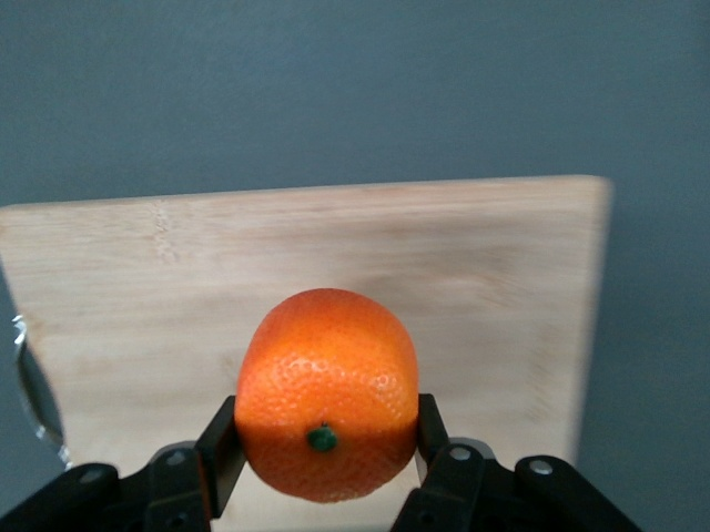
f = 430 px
Which is at less depth: the surface at (x=372, y=513) or the surface at (x=223, y=173)? Reply in plain English. That's the surface at (x=223, y=173).
Give me the range from the camera to the surface at (x=384, y=344). Reply in plain English. I'd estimate 13.2 cm.
Please determine whether the surface at (x=325, y=429) is closer to the camera than the surface at (x=484, y=31). Yes.
Quick one: depth of the surface at (x=67, y=80)? Reply in plain English. The camera is 21.6 cm from the surface at (x=67, y=80).
From where this photo was taken, how far away is the surface at (x=525, y=159)? Reply in plain English. Estimated at 23.4 cm.
